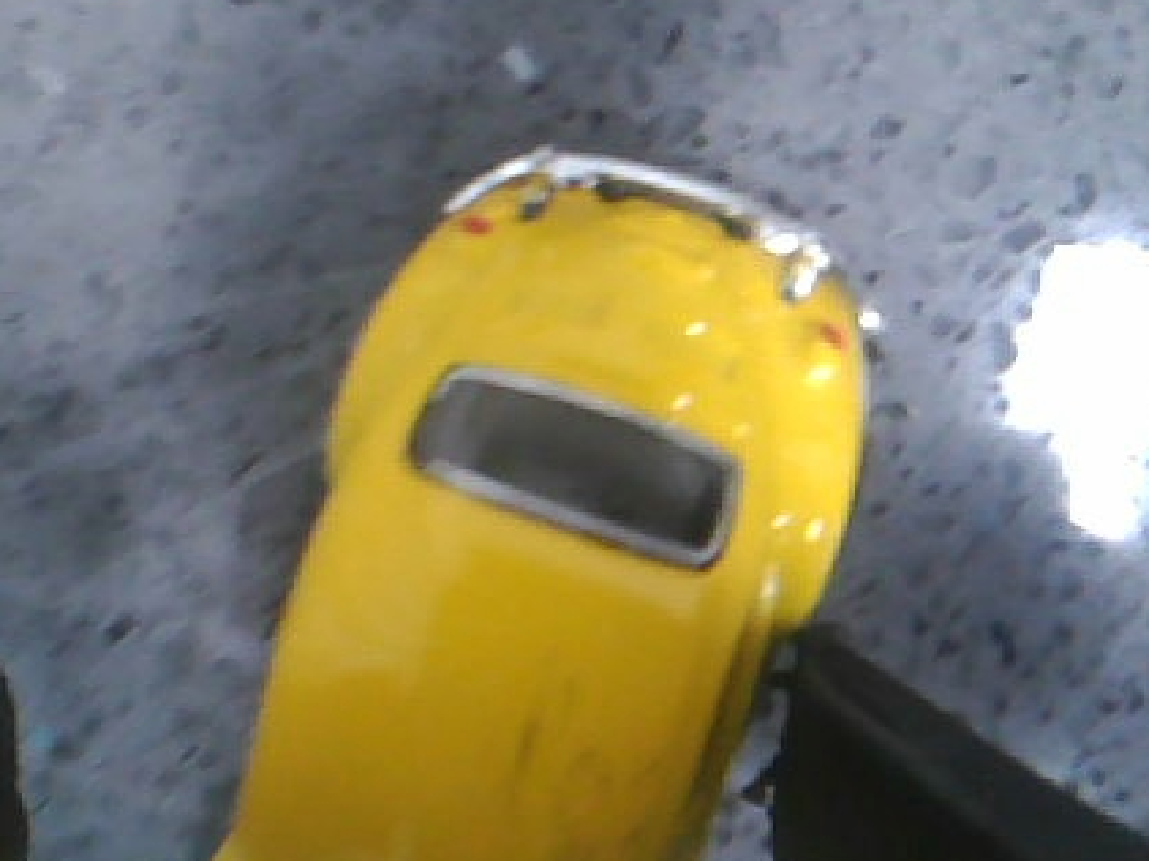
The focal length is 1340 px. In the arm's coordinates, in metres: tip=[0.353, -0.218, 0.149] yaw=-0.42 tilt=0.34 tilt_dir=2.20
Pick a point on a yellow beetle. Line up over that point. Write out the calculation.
Yellow beetle: at (597, 420)
Where the gripper would land: (381, 815)
Error right in the image ≈ 0.016 m
Error up in the image ≈ 0.038 m
Image right, in the arm's axes = (cos(yaw), sin(yaw)) = (cos(-0.42), sin(-0.42)) = (0.913, -0.408)
Image up, in the arm's axes = (-sin(yaw), cos(yaw)) = (0.408, 0.913)
Move = error right × image right + error up × image up = 0.016 × (0.913, -0.408) + 0.038 × (0.408, 0.913) = (0.030, 0.028) m
New position = tip + move = (0.353, -0.218) + (0.030, 0.028) = (0.383, -0.190) m
Length of the move = √(0.030² + 0.028²) = 0.041 m
Lined up already (within 0.02 m)? 0.041 ≥ 0.02, so no
